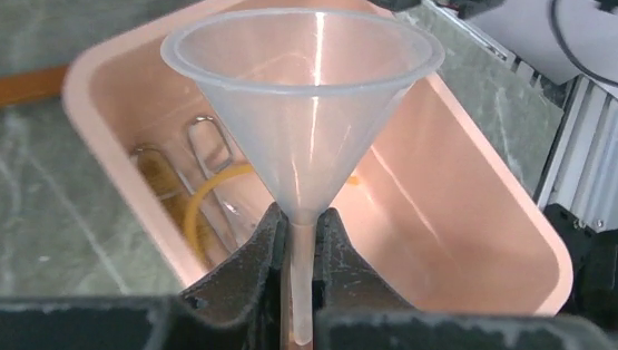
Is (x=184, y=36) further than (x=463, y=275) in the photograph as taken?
No

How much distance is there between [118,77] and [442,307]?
306 millimetres

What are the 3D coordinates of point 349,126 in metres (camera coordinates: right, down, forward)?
(0.009, -0.011, 0.105)

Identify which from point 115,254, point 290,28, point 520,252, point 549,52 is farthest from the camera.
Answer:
point 549,52

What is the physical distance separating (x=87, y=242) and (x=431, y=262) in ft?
0.917

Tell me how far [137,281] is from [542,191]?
16.27 inches

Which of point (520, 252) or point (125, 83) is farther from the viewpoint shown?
point (520, 252)

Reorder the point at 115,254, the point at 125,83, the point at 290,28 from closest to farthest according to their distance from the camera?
the point at 290,28 → the point at 125,83 → the point at 115,254

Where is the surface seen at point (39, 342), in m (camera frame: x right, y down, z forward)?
(-0.018, 0.011, 0.034)

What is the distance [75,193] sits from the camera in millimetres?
380

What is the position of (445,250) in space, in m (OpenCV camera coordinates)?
(0.115, 0.063, 0.399)

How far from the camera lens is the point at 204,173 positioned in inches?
15.67

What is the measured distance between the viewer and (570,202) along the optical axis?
51.5 centimetres

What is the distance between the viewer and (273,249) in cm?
10.5

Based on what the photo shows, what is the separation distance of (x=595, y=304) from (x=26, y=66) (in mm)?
490

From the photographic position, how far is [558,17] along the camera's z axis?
0.539m

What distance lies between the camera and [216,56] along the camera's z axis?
0.416ft

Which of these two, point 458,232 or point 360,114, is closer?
point 360,114

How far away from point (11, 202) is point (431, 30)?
1.441 ft

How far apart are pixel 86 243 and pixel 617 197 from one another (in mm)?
554

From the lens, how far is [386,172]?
0.422 metres

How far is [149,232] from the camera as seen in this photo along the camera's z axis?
25.1 cm

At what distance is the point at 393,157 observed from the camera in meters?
0.405
